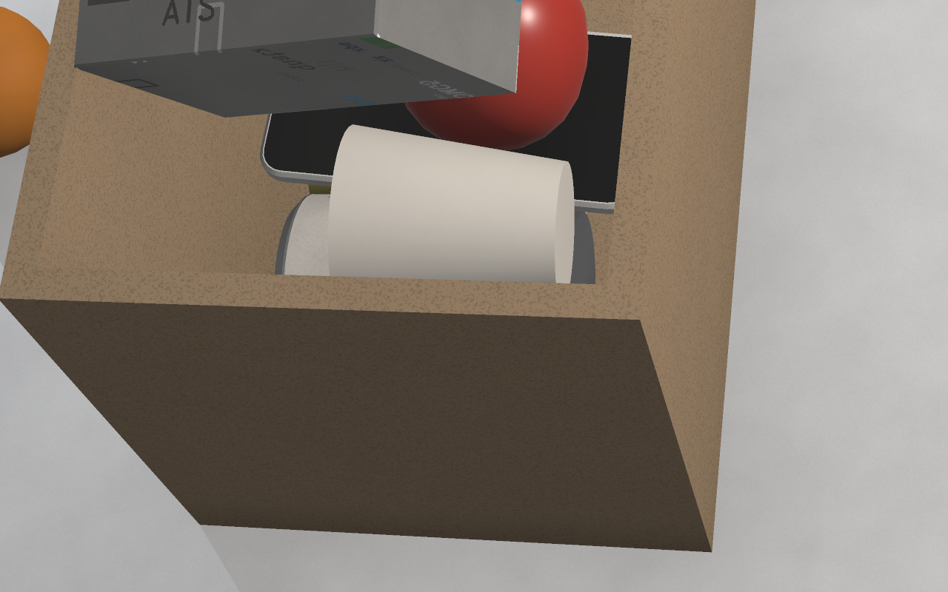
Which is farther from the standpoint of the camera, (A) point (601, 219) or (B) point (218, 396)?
(A) point (601, 219)

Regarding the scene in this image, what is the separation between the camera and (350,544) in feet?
3.073

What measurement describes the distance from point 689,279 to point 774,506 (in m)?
0.132

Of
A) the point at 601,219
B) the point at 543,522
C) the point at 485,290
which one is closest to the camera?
the point at 485,290

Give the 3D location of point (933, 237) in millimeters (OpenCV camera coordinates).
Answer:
(177, -22, 944)

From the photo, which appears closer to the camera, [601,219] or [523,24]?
[523,24]

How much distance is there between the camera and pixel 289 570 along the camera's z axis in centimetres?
93.7

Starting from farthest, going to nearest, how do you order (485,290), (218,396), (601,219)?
(601,219)
(218,396)
(485,290)

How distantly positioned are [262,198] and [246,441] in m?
0.157

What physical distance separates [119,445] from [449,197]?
21.6cm

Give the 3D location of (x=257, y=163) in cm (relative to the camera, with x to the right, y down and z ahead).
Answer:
(-8.6, -5.3, 97.3)

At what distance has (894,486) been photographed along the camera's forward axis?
906mm

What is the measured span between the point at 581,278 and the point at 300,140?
118mm

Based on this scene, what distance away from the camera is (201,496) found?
0.918 m

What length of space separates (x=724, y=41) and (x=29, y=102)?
0.959 feet

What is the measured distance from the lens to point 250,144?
96.4 centimetres

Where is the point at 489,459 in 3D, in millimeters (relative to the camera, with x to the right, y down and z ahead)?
(5, 56, 841)

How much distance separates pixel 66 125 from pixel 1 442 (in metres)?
0.243

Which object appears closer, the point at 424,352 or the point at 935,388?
the point at 424,352

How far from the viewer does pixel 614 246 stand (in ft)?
2.370

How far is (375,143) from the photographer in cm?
84.3

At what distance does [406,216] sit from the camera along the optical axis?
0.827 meters

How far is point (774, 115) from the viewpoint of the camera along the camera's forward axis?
97.7 cm
